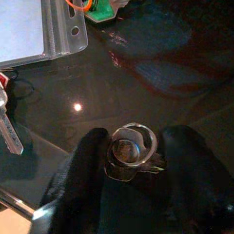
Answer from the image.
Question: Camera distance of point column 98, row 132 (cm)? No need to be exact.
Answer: 10

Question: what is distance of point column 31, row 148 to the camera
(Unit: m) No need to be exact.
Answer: 0.12

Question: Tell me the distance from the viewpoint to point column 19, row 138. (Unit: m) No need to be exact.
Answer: 0.11

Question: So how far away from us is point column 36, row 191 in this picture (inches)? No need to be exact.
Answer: 4

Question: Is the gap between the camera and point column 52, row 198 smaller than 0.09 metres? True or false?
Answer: True.

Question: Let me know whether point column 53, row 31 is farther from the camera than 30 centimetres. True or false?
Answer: False.

